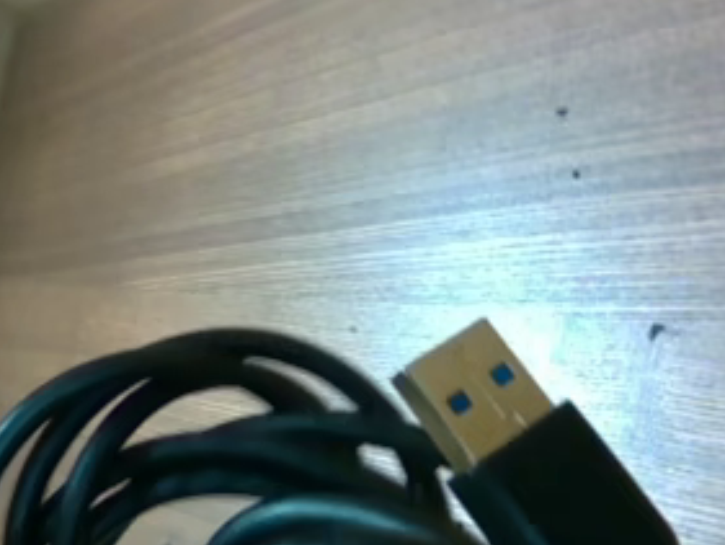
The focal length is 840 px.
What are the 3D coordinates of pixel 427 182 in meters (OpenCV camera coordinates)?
(0.028, -0.042, 0.407)

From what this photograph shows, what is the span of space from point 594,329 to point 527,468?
0.743 ft

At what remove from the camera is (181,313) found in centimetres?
50.3

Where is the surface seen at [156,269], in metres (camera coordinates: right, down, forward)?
(-0.135, -0.002, 0.535)

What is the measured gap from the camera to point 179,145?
555 millimetres

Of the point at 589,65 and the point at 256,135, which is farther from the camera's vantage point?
the point at 256,135

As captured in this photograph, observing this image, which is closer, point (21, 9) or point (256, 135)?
point (256, 135)

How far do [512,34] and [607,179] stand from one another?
0.296 ft

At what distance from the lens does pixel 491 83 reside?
15.72 inches

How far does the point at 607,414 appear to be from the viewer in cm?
32.2

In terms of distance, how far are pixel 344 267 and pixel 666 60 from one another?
163mm

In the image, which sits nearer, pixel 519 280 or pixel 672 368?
pixel 672 368

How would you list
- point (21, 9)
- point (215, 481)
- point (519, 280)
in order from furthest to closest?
point (21, 9) > point (519, 280) > point (215, 481)

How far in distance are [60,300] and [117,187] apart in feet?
0.32

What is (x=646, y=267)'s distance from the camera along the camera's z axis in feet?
1.08

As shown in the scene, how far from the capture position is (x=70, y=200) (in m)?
0.64

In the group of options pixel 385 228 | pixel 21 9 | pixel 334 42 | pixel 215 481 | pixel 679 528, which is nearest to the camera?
pixel 215 481

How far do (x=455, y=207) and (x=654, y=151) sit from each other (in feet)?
0.28

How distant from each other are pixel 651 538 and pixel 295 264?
1.125ft

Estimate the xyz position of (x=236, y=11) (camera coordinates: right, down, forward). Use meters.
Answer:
(-0.084, -0.170, 0.553)

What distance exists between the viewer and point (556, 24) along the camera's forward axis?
0.39 metres

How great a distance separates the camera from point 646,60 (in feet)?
1.17

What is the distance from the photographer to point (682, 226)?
32.7 centimetres
